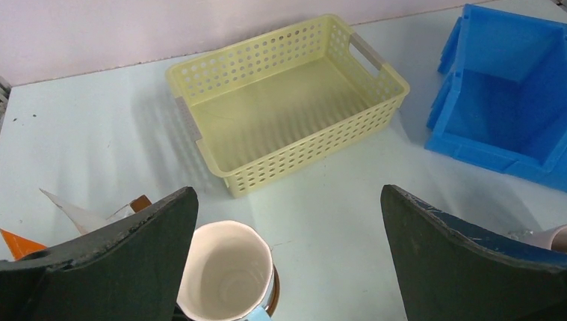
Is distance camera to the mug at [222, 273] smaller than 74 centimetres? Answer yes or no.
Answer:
yes
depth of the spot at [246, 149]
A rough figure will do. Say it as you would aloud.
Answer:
forty-nine centimetres
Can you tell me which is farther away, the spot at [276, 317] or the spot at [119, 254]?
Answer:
the spot at [276, 317]
